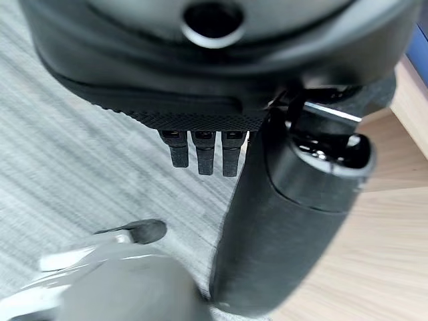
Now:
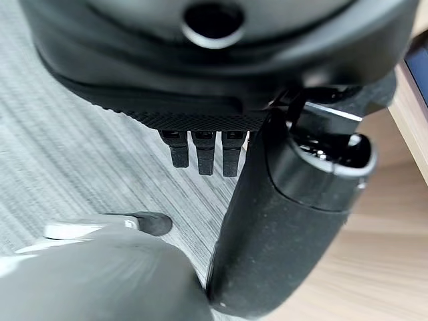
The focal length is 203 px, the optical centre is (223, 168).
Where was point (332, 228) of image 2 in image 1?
on the gripper
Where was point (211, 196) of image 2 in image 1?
[203, 188]
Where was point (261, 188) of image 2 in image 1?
on the gripper
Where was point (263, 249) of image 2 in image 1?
on the gripper
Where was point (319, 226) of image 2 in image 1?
on the gripper
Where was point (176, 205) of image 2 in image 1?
[169, 204]
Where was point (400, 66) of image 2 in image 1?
hidden
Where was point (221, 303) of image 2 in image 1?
on the gripper
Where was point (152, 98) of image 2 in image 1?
on the gripper
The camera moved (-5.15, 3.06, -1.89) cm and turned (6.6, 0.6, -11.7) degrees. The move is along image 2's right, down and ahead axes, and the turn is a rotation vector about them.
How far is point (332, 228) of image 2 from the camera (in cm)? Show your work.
Match in image 1: it moves with the camera, so can't triangulate
Depth by eye ≈ 6.8 cm
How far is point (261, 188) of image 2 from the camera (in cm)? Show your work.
Match in image 1: it moves with the camera, so can't triangulate
Depth by eye ≈ 6.5 cm
